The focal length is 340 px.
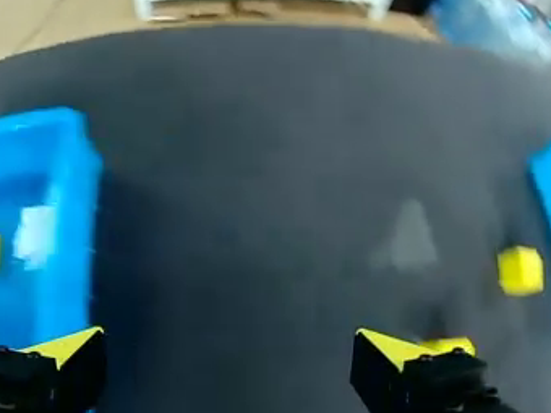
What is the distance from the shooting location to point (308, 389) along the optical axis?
0.695 feet

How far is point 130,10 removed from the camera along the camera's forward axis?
1.324m

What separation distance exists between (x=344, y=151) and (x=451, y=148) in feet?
0.400

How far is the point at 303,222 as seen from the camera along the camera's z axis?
0.255 metres

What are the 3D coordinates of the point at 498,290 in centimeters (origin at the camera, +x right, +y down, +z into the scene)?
(21.0, 7.5, 26.1)

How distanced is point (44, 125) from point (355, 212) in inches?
9.28

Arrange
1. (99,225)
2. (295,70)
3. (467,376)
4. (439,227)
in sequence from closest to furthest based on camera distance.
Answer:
(467,376) → (99,225) → (439,227) → (295,70)

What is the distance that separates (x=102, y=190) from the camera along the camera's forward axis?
0.240 metres

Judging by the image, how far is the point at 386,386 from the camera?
84 millimetres

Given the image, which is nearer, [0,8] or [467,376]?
[467,376]

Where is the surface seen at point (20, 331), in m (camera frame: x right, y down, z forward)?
(-0.184, 0.093, 0.186)

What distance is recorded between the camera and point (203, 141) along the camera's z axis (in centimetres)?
26.8

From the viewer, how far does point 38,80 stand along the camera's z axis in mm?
269

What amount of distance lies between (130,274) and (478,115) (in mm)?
389

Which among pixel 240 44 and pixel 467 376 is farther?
pixel 240 44

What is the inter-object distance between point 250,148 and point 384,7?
1.679 meters

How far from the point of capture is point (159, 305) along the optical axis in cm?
21.7
